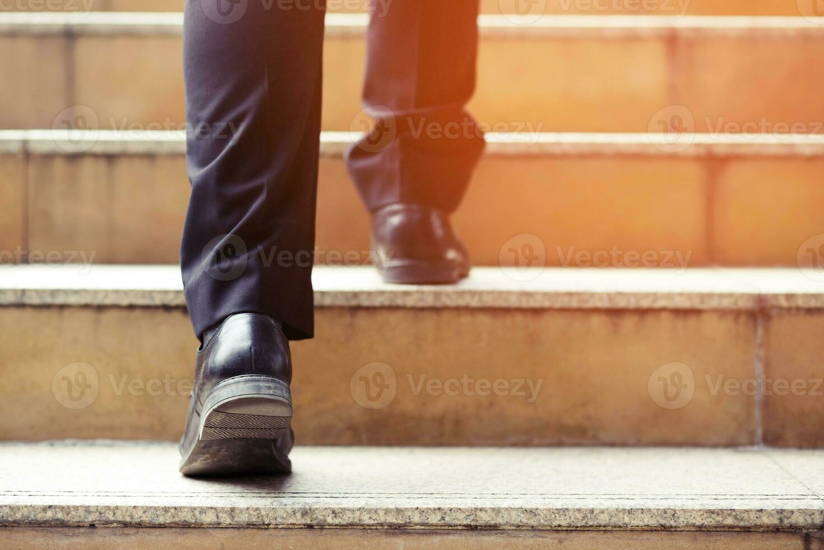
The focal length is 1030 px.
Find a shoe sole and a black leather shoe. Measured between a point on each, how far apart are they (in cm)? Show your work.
Shoe sole: at (240, 429), depth ≈ 92.9 cm
Black leather shoe: at (240, 400), depth ≈ 89.7 cm
Gap in the image plane ≈ 3.0 cm
Depth gap = 92.9 − 89.7 = 3.2 cm
Total distance = √(gap in the image plane² + depth gap²) = √(3.0² + 3.2²) = 4.4 cm
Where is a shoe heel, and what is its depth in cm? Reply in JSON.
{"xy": [246, 409], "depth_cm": 90.0}
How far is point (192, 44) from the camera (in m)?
0.968
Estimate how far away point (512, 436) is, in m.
1.194
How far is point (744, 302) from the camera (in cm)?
118.8
